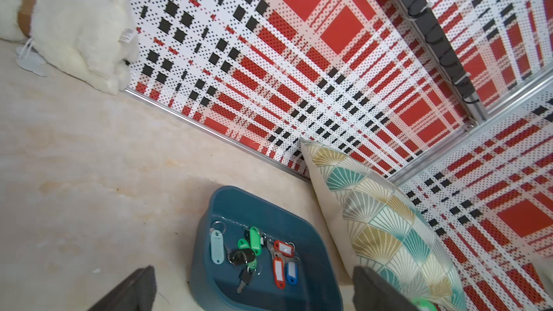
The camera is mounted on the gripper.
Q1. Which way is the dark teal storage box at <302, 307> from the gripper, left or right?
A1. Confirmed: right.

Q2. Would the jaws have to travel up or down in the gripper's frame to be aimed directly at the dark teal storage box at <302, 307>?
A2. It's down in the gripper's frame.

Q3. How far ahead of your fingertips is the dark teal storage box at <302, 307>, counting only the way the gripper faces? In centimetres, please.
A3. Around 15.4 centimetres forward.

